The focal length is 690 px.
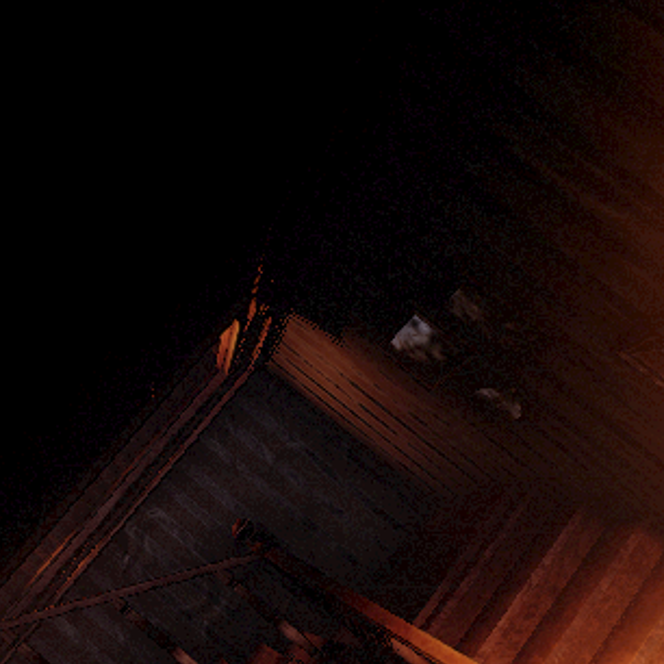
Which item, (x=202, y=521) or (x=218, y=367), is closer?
(x=202, y=521)

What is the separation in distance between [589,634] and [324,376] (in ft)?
7.77

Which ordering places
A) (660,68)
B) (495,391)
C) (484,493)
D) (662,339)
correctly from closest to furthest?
(660,68)
(662,339)
(495,391)
(484,493)

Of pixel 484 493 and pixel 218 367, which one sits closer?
pixel 484 493

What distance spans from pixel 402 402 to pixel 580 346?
162 centimetres

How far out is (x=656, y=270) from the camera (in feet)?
8.44

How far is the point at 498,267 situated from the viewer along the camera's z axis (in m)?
3.04

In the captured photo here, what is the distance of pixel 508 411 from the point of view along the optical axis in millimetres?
3762

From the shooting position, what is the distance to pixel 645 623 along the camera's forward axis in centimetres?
336

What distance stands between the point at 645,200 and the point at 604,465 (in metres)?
1.68

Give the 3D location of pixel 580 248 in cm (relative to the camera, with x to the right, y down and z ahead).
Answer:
(84, -26, 270)

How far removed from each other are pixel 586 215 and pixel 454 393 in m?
1.65

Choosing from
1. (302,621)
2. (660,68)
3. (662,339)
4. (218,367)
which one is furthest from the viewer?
(218,367)

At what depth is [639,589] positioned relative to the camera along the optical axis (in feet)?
11.9

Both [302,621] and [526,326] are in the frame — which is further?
[302,621]

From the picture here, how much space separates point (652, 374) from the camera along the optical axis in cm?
281

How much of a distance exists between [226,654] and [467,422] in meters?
2.58

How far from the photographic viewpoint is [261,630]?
16.6 ft

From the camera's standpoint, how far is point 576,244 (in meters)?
2.70

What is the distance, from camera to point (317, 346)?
4.72 meters

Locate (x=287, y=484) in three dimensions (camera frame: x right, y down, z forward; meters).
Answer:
(-0.37, 1.25, 5.50)

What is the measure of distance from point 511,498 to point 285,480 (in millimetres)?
1887

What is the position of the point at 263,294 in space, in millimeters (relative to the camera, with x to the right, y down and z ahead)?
(-456, -209, 4460)
